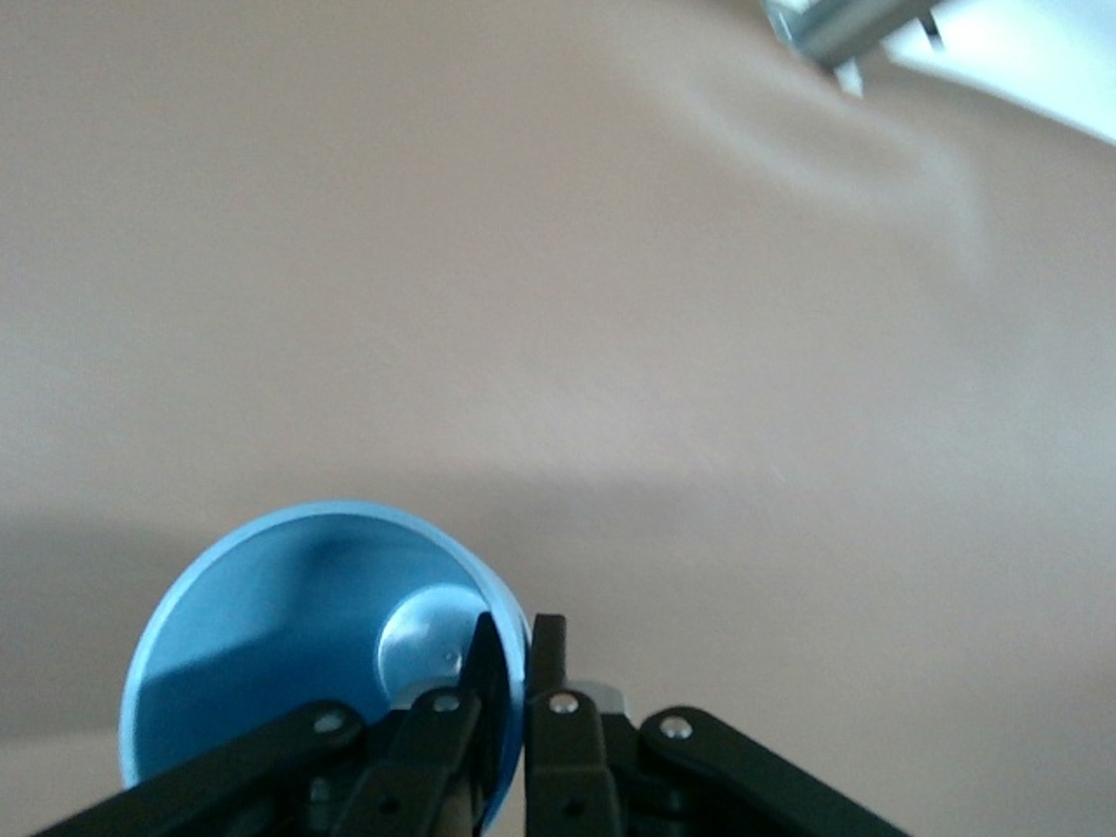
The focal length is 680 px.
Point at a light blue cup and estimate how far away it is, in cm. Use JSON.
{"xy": [342, 600], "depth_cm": 18.0}
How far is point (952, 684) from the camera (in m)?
0.466
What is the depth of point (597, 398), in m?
0.350
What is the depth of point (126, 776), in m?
0.125
